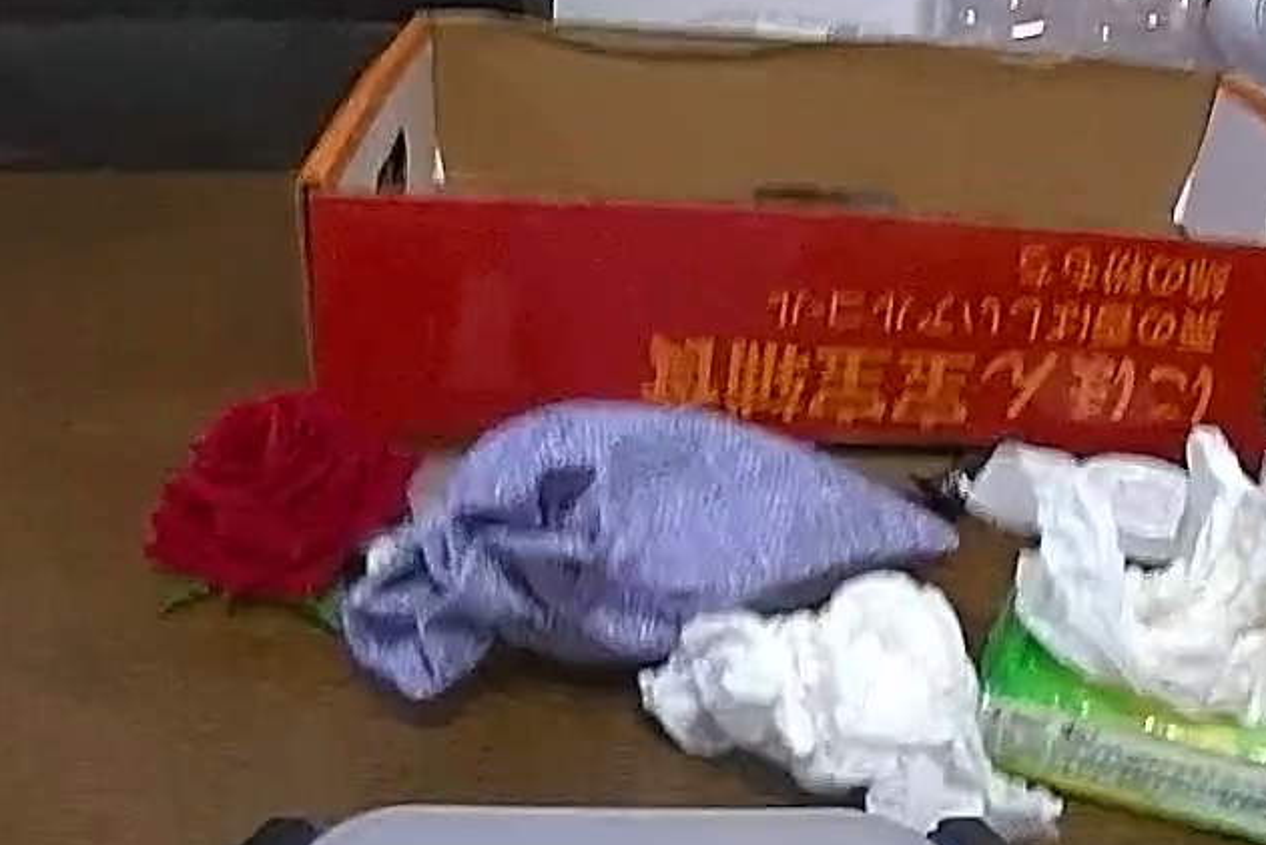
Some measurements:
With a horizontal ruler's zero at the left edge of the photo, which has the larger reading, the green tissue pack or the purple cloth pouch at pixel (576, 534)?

the green tissue pack

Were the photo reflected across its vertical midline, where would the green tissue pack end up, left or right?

left

